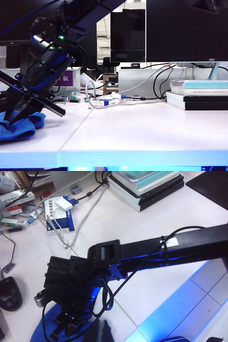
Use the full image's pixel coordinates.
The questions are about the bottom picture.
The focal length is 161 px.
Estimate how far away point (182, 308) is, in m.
1.256
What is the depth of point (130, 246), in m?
0.272
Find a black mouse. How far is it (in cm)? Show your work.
Position in the image: (10, 293)
Edges: (11, 276), (11, 311)
Size in pixels = 311 - 276 = 35 px
Real size ≈ 10.5 cm
Distance from the camera = focal length * real size / size in pixels = 161 * 10.5 / 35 = 48.3 cm
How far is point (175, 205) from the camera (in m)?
0.722
